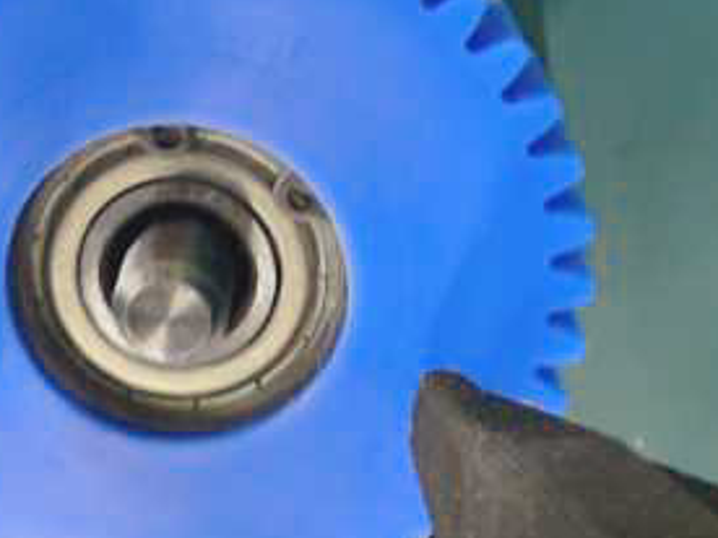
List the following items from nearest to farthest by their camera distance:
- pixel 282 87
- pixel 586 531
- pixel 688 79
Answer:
pixel 586 531, pixel 282 87, pixel 688 79

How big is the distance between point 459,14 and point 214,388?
0.047m

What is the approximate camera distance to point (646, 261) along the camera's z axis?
0.826 ft

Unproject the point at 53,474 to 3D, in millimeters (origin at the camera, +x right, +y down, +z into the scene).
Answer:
(-33, 22, 178)

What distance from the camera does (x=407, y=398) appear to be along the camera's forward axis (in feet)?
0.580

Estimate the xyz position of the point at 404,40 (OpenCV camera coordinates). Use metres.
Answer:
(0.004, -0.022, 0.164)

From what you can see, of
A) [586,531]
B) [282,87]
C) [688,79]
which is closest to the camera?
[586,531]

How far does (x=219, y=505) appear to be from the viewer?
181 millimetres

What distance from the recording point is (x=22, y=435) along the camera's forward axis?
0.579 feet

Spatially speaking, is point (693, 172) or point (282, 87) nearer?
point (282, 87)

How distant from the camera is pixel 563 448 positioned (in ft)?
0.419

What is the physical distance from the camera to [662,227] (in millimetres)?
250

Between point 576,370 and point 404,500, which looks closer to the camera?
point 404,500

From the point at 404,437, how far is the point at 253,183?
0.032 meters

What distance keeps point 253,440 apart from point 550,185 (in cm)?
4.1

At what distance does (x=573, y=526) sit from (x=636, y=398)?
0.153 meters

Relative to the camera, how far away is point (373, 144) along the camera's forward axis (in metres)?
0.167

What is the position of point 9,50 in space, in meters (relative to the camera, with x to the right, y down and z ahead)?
(-0.034, -0.021, 0.163)

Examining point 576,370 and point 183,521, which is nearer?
point 183,521

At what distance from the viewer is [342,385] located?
0.578 ft

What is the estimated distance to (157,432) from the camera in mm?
178

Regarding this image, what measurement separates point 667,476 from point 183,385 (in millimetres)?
69

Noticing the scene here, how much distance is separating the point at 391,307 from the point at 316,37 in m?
0.029
